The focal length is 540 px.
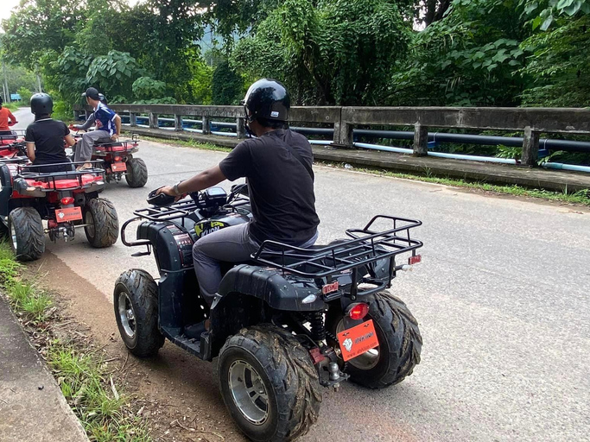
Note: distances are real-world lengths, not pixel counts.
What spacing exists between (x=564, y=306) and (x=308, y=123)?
11352 millimetres

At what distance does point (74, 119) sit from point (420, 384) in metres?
30.2

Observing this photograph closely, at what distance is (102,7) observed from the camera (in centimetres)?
2667

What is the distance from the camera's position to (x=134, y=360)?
3.81 metres

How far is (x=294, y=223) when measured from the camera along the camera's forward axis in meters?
3.04

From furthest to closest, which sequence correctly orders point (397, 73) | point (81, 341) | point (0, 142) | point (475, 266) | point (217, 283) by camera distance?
point (397, 73) > point (0, 142) > point (475, 266) > point (81, 341) > point (217, 283)

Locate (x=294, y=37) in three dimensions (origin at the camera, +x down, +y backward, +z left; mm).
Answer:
(-4576, -13510, 23)

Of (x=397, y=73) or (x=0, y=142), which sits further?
(x=397, y=73)

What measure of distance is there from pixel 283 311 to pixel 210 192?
1166mm

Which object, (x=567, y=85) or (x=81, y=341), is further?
(x=567, y=85)

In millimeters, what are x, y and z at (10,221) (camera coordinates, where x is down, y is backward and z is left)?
(5, -6097, 3231)

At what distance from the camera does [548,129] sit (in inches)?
352

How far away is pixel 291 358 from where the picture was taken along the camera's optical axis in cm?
265

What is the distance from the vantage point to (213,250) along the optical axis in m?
3.28

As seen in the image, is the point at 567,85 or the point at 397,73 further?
the point at 397,73

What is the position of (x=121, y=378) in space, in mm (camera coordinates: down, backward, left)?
(1039, -3550, 1145)

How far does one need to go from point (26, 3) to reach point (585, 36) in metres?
29.2

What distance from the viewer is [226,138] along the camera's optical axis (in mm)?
17085

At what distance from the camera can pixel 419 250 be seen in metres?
5.84

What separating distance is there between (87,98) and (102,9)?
19.3 m

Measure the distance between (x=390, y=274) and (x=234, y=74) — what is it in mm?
23291

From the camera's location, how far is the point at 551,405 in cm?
317

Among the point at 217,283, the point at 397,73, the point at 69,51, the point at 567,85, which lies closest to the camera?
the point at 217,283
